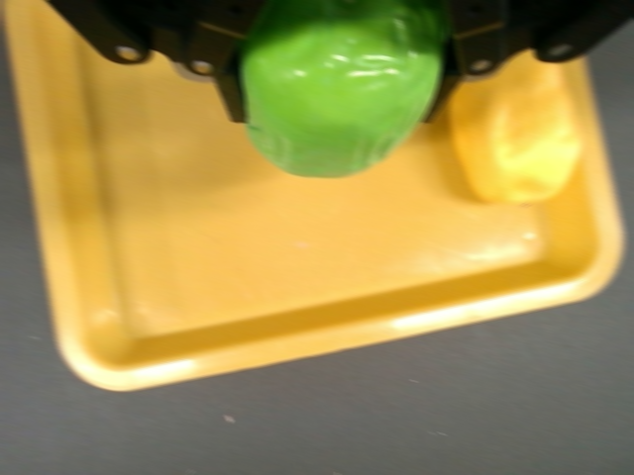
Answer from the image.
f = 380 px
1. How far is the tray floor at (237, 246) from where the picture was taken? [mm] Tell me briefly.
Roughly 242 mm from the viewpoint.
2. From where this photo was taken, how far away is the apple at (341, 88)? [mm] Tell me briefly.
About 113 mm.
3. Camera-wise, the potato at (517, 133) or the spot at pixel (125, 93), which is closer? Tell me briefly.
The potato at (517, 133) is closest.
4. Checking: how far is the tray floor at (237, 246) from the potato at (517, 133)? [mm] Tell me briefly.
Straight line: 169 mm.
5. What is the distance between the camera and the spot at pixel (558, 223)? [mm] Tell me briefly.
238 mm from the camera.
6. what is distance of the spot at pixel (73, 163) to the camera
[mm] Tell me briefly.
230 mm.
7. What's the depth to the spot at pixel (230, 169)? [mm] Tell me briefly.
244 mm.
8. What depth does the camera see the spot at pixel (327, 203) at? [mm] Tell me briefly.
Somewhere near 245 mm.
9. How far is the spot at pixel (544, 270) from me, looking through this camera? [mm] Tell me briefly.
Close to 233 mm.
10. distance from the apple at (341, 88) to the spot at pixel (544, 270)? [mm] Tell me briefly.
roughly 191 mm
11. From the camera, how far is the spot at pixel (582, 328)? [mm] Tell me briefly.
I'd estimate 248 mm.
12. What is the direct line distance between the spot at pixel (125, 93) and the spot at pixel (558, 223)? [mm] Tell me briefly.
About 286 mm apart.
